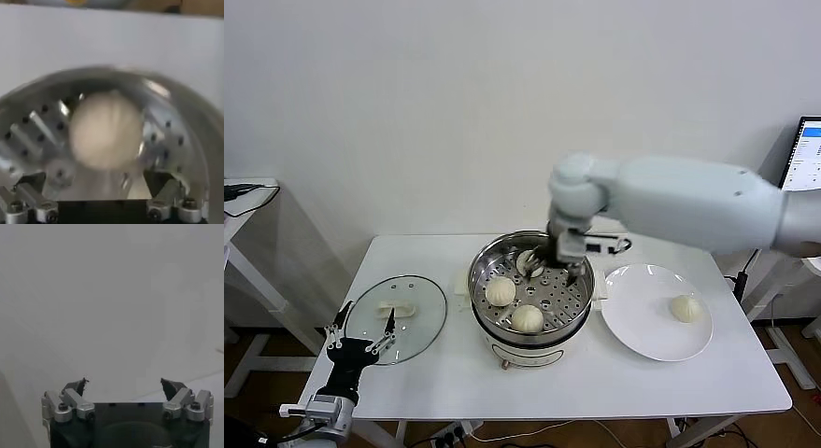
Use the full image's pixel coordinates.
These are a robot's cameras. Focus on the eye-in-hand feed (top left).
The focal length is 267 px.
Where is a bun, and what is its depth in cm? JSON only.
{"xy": [105, 130], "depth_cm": 23.6}
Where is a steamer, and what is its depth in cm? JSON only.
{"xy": [208, 161], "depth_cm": 28.5}
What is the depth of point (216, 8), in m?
1.220
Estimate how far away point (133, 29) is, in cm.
42.3
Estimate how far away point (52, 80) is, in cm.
20.1
